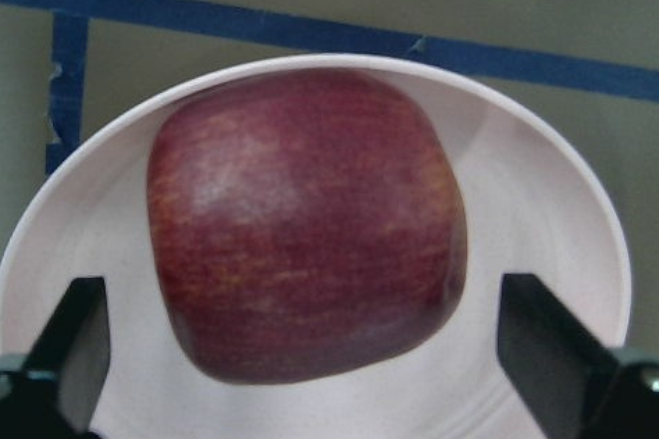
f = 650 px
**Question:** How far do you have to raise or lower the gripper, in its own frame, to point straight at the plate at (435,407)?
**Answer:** 7.8 cm down

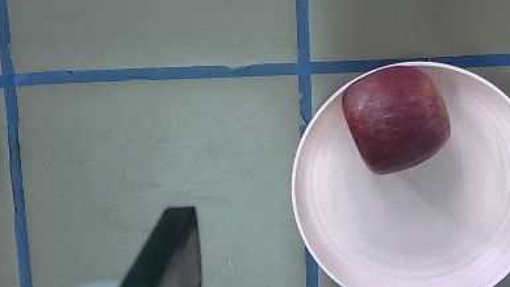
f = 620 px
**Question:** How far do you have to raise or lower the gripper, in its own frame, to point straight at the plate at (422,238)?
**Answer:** 16.6 cm down

